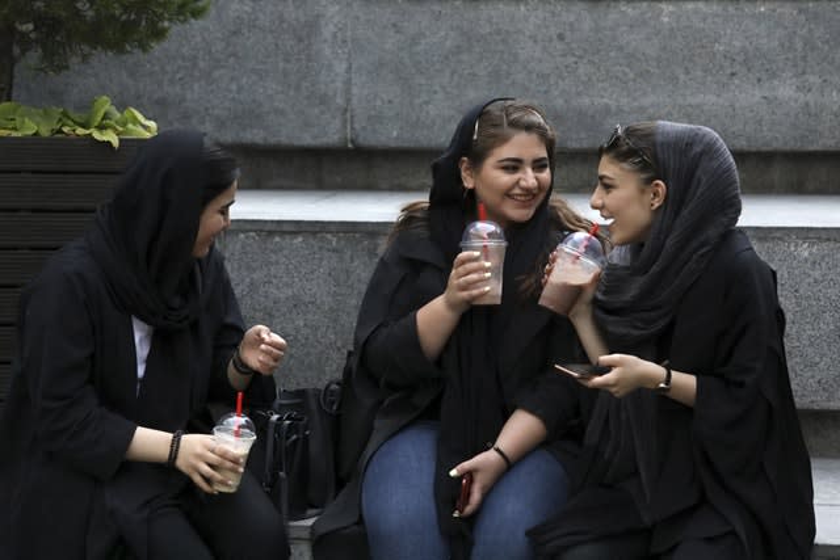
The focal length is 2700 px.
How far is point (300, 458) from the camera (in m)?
7.57
